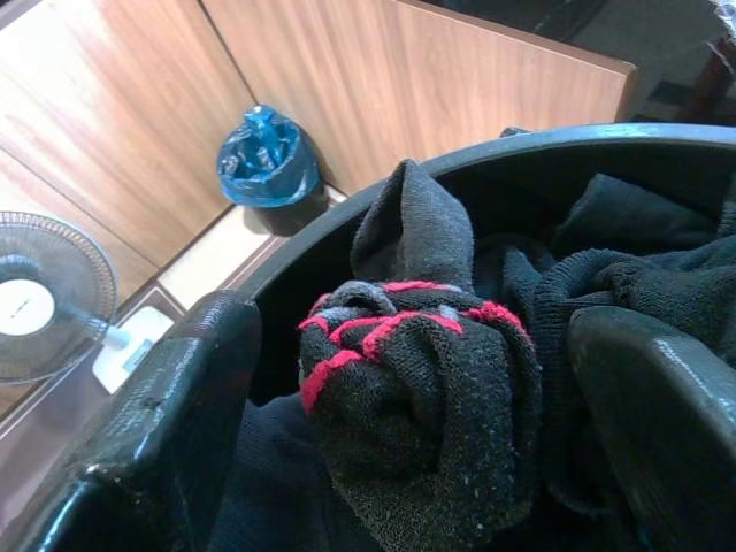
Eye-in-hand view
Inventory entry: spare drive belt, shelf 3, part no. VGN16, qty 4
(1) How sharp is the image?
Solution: The image is somewhat soft and grainy, though the main objects are clear.
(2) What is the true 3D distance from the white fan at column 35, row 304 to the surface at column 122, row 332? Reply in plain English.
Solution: From the white fan at column 35, row 304 to the surface at column 122, row 332 it is 28.7 cm.
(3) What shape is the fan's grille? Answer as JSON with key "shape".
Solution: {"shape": "round"}
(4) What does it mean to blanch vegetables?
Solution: Boil briefly, then cool in ice water
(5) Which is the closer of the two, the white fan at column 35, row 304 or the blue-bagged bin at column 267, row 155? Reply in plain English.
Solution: In the comparison between the white fan at column 35, row 304 and the blue-bagged bin at column 267, row 155, the closer to the camera is the white fan.
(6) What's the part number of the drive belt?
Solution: The drive belt's part number is VGN16.
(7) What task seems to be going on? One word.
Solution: Laundry
